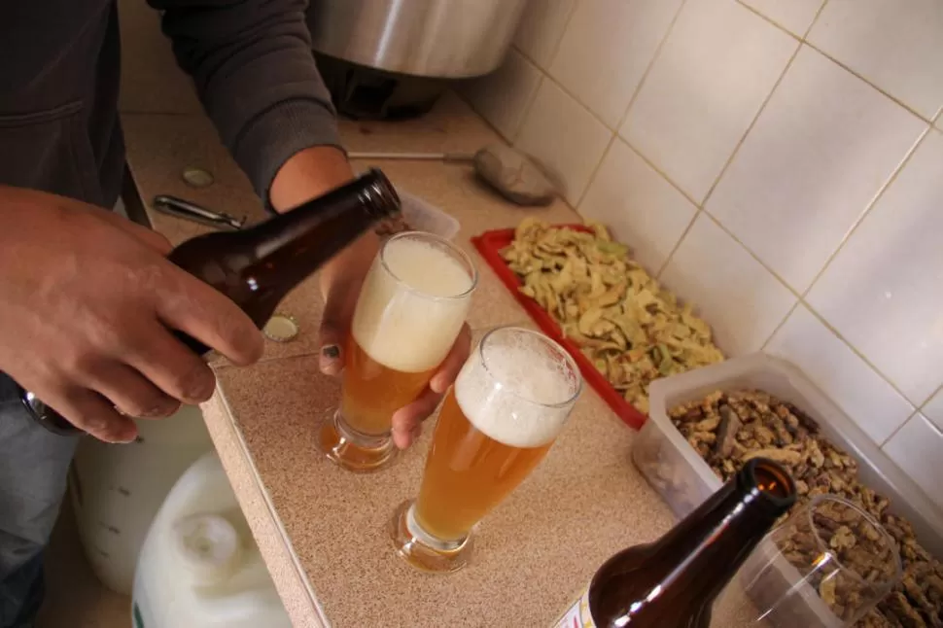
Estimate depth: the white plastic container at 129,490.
~896 millimeters

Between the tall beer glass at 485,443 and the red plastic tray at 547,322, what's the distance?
~271 millimeters

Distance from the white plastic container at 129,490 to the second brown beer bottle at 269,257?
~428 millimeters

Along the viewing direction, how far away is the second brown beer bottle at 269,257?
~569 millimeters

